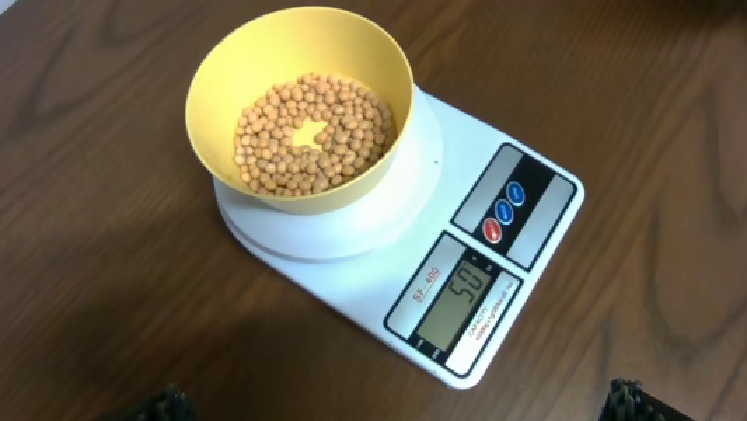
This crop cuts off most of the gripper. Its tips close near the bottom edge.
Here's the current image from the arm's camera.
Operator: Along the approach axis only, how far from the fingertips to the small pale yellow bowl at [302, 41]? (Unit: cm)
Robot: 22.2 centimeters
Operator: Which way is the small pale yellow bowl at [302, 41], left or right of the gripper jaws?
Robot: left
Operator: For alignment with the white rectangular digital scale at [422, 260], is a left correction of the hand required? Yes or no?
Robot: no
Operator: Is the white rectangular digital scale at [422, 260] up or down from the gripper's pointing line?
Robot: down
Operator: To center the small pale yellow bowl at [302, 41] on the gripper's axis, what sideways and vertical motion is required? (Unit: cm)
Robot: 5.7 centimeters left, 6.7 centimeters up
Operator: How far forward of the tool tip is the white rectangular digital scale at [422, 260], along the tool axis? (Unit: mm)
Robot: 165 millimeters
